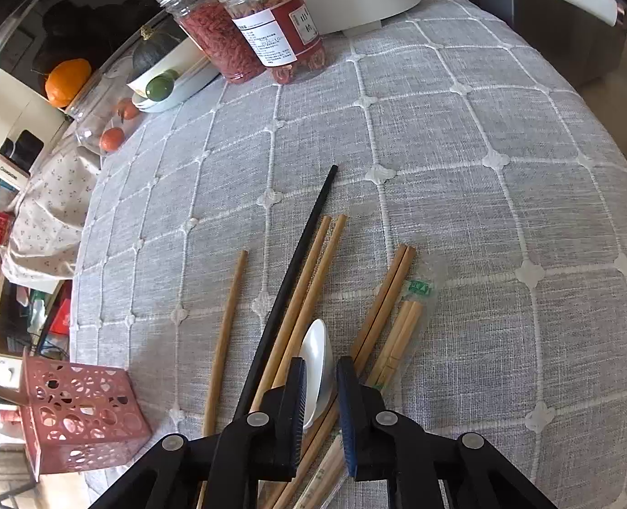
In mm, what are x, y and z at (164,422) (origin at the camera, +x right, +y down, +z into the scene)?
(-110, 116, 154)

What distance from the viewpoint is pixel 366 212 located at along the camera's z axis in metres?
0.151

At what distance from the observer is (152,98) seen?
225mm

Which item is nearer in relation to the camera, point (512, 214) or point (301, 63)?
point (512, 214)

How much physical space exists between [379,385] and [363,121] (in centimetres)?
16.2

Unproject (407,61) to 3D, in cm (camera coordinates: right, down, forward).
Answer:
(7.4, -16.4, 18.4)

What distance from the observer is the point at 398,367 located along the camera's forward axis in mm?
117

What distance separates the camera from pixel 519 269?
0.109 metres

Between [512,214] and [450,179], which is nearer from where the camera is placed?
[512,214]

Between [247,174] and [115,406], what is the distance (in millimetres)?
202

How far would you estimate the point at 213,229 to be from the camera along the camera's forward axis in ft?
0.627

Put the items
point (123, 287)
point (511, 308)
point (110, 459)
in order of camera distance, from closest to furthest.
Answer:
1. point (511, 308)
2. point (110, 459)
3. point (123, 287)

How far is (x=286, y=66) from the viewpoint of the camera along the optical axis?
0.660ft

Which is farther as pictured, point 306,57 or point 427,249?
point 306,57

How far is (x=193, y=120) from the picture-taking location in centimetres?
26.3

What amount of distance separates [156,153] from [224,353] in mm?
248

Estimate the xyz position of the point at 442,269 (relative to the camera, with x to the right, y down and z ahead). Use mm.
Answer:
(62, 6, 125)

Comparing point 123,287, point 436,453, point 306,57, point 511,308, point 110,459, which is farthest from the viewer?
point 123,287

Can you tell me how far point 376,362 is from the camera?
11.8 cm

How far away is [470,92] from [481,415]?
0.202 metres

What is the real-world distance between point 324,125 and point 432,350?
161 millimetres

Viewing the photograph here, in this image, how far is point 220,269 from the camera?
0.176 m

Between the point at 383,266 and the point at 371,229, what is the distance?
22mm
